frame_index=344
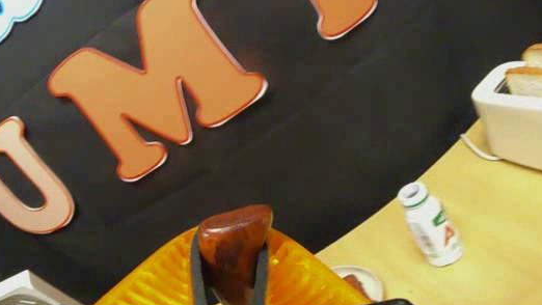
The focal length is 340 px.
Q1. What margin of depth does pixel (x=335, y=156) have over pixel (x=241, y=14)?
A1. 12.8 cm

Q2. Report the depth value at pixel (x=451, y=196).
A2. 56.7 cm

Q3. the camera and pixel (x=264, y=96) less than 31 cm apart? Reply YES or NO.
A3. NO

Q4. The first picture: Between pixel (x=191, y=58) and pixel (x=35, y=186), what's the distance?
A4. 49.7 cm

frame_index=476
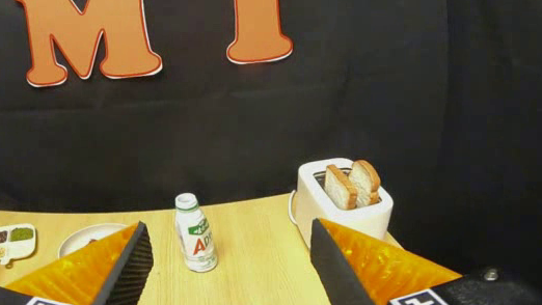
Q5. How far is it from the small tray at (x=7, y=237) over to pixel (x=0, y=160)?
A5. 29.6 cm

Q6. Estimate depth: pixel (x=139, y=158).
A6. 79.9 cm

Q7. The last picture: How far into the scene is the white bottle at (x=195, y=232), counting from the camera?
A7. 53.4 cm

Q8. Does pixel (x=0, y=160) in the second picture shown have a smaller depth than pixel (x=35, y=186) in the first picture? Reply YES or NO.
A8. NO

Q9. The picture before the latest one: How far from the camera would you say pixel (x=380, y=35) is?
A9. 61.8 cm

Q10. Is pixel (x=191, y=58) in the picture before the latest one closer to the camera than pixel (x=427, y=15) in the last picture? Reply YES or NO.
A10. YES

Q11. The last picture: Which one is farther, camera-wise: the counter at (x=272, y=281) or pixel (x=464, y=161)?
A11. pixel (x=464, y=161)

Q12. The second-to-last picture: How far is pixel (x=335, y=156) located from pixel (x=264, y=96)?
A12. 20.7 cm

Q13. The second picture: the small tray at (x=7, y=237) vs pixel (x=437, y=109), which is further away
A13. pixel (x=437, y=109)

